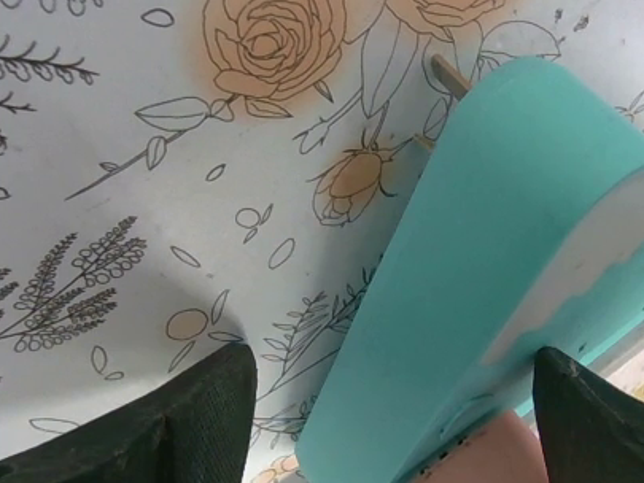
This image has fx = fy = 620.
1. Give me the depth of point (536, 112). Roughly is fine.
4 inches.
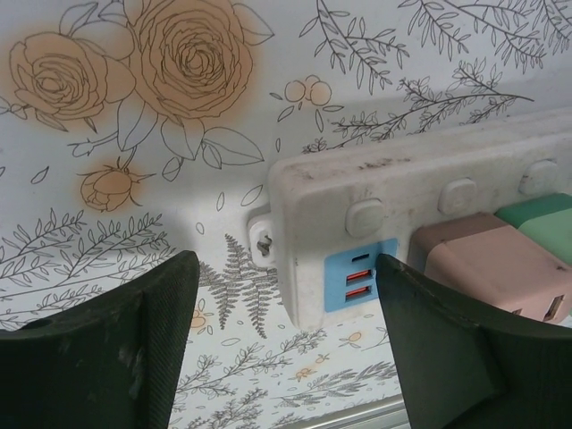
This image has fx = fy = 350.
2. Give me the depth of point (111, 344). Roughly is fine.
3 inches.
